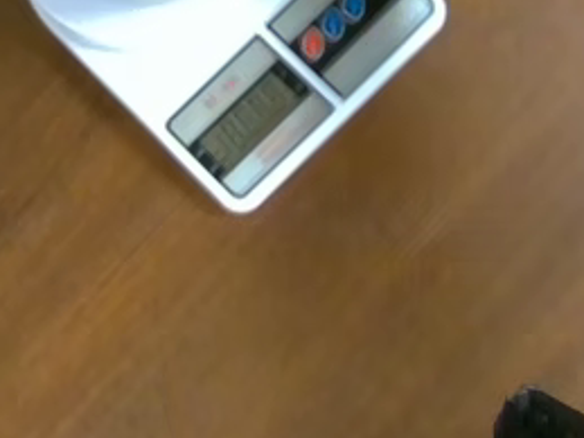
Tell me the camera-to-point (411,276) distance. About 37.8 centimeters.
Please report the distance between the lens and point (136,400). About 37.2 centimeters.
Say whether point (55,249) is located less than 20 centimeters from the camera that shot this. No.
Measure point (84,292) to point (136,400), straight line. About 6.2 centimeters.
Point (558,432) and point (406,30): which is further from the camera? Point (406,30).
